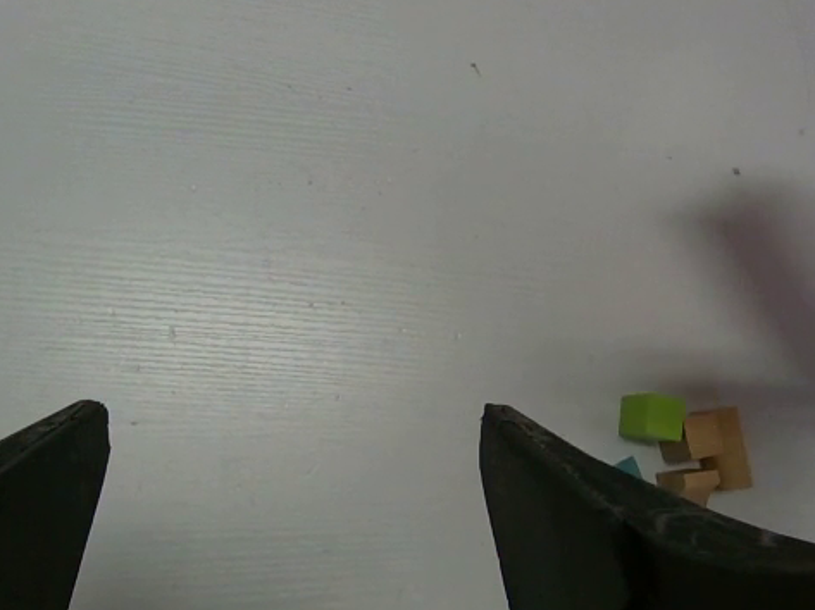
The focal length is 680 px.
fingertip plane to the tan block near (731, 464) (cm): 12.3
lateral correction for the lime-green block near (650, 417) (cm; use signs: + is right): +20.4
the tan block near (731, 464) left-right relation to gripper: right
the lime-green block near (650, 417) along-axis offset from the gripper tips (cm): 13.8
